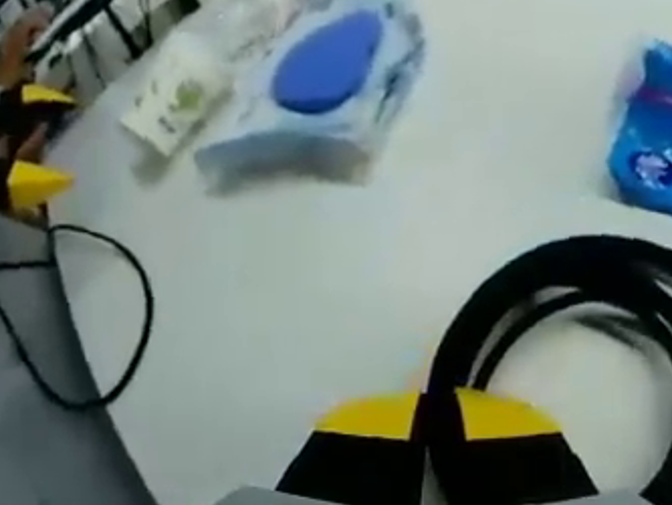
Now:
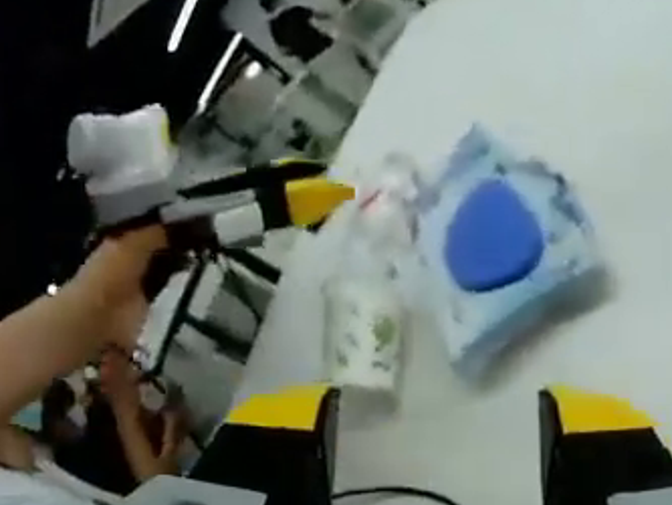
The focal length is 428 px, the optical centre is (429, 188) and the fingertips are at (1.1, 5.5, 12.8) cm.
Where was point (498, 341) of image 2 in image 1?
[238, 155]
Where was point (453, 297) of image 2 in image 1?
[256, 97]
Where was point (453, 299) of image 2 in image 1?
[255, 99]
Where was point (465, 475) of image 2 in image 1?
[162, 265]
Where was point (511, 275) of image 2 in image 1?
[306, 105]
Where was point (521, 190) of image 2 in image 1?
[386, 38]
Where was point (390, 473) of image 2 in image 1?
[127, 231]
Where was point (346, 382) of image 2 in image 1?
[125, 123]
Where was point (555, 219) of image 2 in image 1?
[379, 79]
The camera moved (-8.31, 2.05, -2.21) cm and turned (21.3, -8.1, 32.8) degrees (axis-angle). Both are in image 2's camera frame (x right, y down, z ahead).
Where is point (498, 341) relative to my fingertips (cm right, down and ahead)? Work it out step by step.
Same point in image 1: (238, 155)
Lens distortion: too large to triangulate
Estimated depth ≈ 23.4 cm
Right of the camera ≈ 3.9 cm
Down from the camera ≈ 8.8 cm
Offset = (right, down, depth) - fingertips = (3.9, 8.8, 23.4) - (1.1, 5.5, 12.8) = (2.8, 3.3, 10.6) cm
Would the fingertips close on that exact spot? no
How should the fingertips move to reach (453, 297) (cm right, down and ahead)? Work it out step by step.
Same point in image 1: (256, 97)
Lens distortion: too large to triangulate
Estimated depth ≈ 30.6 cm
Right of the camera ≈ 1.7 cm
Down from the camera ≈ 8.0 cm
Offset = (right, down, depth) - fingertips = (1.7, 8.0, 30.6) - (1.1, 5.5, 12.8) = (0.6, 2.5, 17.8) cm
Would the fingertips close on that exact spot? no
